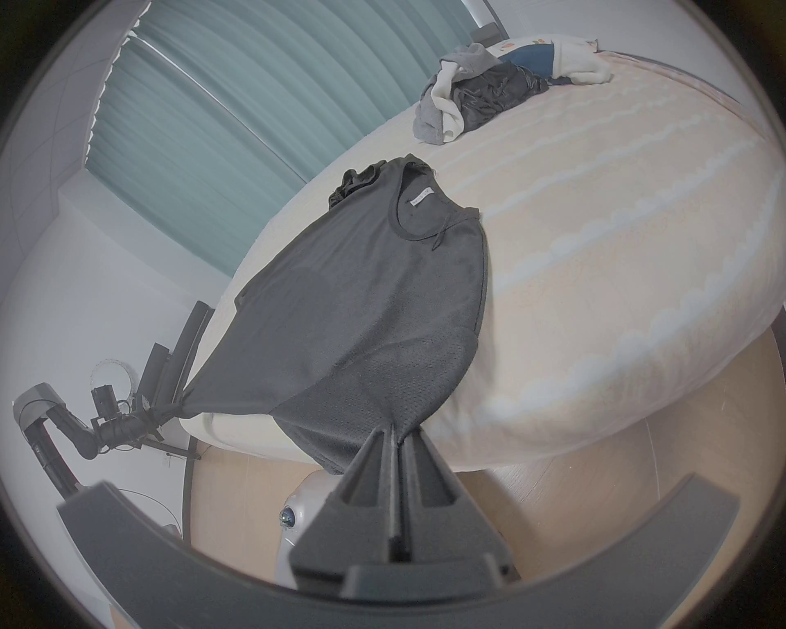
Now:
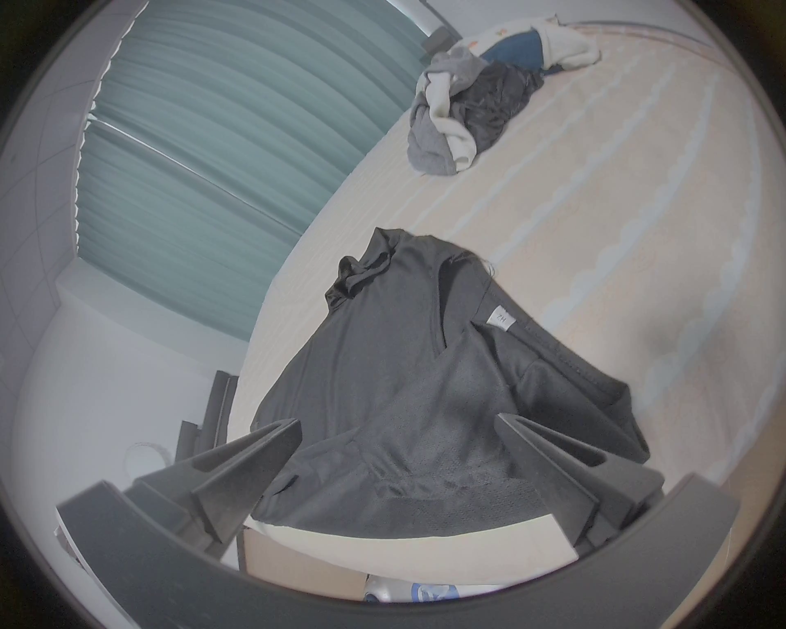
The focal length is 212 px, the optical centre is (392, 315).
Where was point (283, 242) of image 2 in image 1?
[288, 186]
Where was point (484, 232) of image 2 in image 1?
[441, 182]
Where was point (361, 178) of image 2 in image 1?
[374, 139]
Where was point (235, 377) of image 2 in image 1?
[212, 309]
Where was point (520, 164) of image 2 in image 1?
[489, 141]
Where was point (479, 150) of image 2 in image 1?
[466, 129]
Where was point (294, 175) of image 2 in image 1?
[314, 124]
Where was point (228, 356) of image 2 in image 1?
[211, 288]
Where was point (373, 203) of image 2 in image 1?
[375, 159]
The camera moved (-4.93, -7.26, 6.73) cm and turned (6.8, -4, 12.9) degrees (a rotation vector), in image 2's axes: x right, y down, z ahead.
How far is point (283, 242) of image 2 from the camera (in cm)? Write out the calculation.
Match in image 1: (288, 186)
Lens distortion: too large to triangulate
Depth by eye ≈ 156.3 cm
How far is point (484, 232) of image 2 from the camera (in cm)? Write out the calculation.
Match in image 1: (441, 182)
Lens distortion: too large to triangulate
Depth by eye ≈ 19.9 cm
